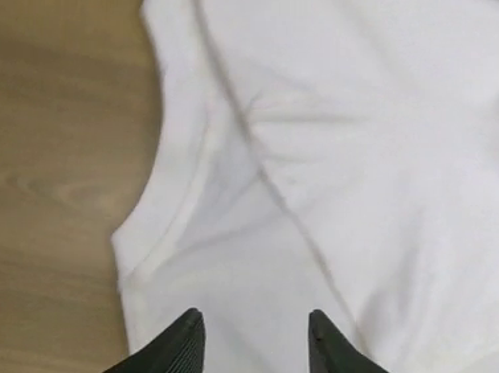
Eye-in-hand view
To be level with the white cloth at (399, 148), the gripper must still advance 172 millimetres.
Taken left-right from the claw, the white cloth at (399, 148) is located 83 millimetres right.
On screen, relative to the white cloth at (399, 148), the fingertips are lower.
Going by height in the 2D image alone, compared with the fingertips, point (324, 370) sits lower.
